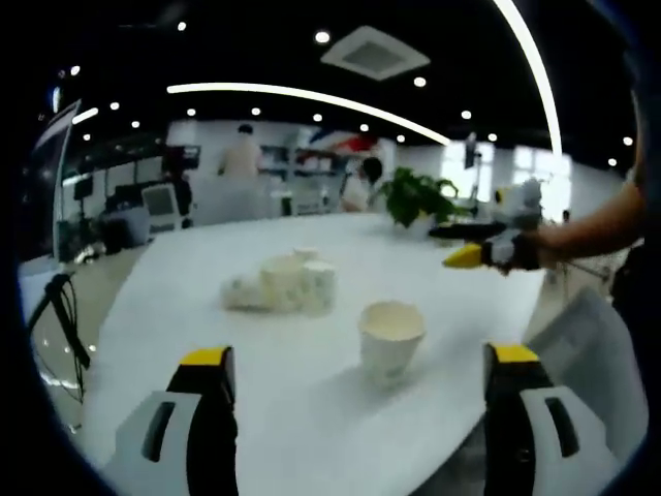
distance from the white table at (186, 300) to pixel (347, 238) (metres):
0.64
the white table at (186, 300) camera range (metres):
0.34
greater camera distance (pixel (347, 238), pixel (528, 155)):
pixel (528, 155)
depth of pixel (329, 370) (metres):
0.25
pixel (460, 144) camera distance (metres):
4.90
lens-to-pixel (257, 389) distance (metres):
0.21
